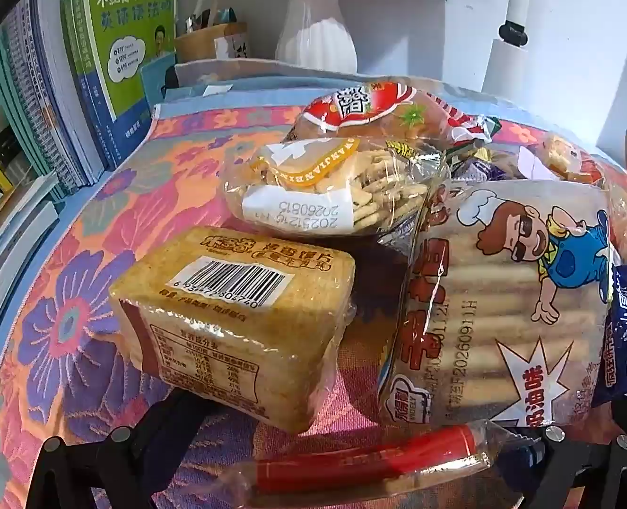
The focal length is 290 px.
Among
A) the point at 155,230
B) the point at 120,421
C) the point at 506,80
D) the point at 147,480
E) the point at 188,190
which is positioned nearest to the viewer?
the point at 147,480

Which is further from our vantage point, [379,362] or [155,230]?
[155,230]

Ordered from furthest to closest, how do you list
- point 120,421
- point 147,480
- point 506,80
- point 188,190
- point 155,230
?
point 506,80 > point 188,190 > point 155,230 > point 120,421 > point 147,480

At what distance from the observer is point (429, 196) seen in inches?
4.05

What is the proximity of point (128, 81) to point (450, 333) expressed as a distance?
366 millimetres

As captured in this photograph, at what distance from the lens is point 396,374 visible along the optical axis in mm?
78

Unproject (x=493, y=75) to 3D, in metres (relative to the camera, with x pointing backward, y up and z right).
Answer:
(-0.249, 0.221, 0.205)

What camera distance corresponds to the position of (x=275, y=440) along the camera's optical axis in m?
0.088

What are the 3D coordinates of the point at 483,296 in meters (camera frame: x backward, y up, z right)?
(-0.068, -0.010, 0.045)

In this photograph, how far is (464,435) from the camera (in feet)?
0.199

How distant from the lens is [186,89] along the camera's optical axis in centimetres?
28.5

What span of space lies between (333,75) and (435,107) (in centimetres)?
17.1

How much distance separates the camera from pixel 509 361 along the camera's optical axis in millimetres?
60

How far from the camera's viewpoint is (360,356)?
109 millimetres

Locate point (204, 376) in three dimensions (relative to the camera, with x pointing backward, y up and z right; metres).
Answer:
(-0.073, -0.033, -0.031)

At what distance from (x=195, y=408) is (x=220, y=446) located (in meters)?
0.018

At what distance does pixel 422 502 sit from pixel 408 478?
0.030 metres

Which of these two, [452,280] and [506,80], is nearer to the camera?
[452,280]

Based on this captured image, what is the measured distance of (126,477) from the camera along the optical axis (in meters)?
0.043

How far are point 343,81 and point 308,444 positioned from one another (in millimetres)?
305

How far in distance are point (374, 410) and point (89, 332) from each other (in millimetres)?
149

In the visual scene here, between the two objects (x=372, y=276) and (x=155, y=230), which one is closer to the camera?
(x=372, y=276)

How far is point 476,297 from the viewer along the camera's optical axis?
69 millimetres
